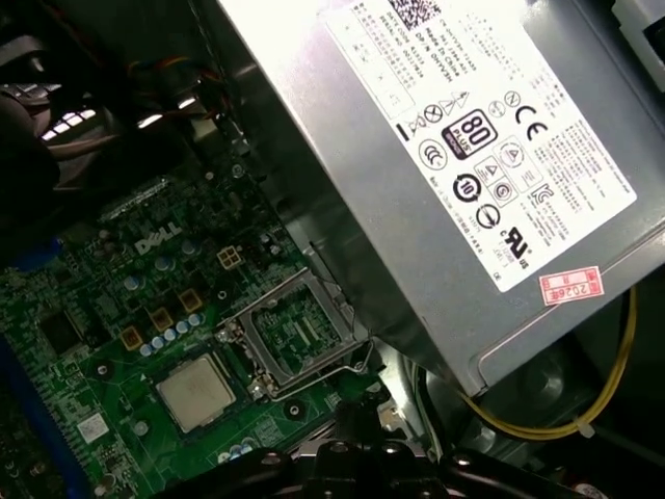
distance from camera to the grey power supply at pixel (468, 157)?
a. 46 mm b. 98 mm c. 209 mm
b.
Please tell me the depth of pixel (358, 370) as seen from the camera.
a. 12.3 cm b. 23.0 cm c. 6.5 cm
b.
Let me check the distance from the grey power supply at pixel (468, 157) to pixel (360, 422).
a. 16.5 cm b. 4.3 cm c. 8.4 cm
c.
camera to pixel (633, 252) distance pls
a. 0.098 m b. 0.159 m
a.
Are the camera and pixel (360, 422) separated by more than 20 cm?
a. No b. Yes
a.
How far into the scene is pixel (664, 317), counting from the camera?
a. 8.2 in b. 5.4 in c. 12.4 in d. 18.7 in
a.
